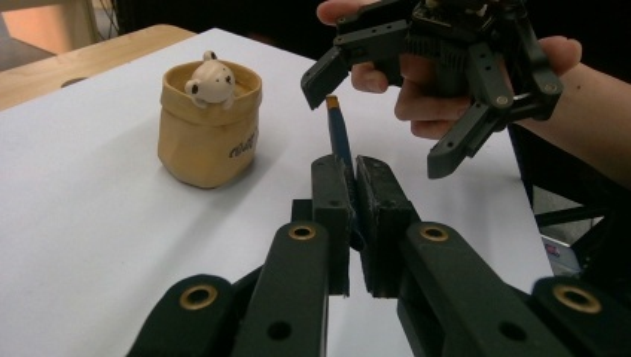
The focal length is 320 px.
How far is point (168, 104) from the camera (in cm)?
22.4
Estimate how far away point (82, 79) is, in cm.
38.4
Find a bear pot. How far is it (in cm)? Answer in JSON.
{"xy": [209, 124], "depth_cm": 22.7}
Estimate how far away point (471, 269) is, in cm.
6.2
